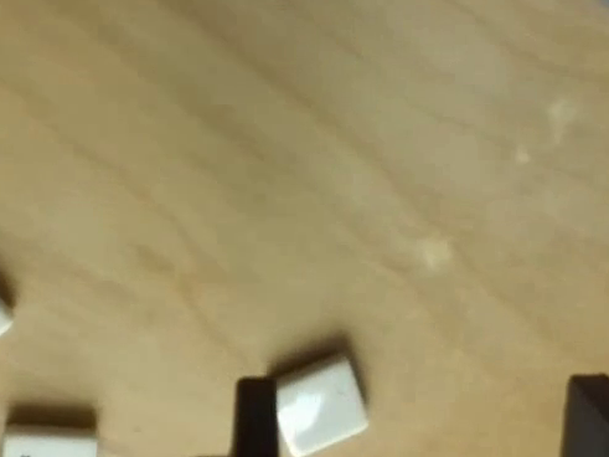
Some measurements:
Q1. Pick the nearer of the surface at (573, 325) and the surface at (605, 426). Answer in a sentence.
A1. The closer one is the surface at (605, 426).

Q2. Depth to the surface at (267, 189), please. Tell me briefly.
A2. About 17.5 cm from the camera.

Q3. Could you work out the distance between the surface at (605, 426) and the surface at (46, 353)? Tell me briefly.
A3. Somewhere around 10.3 cm.

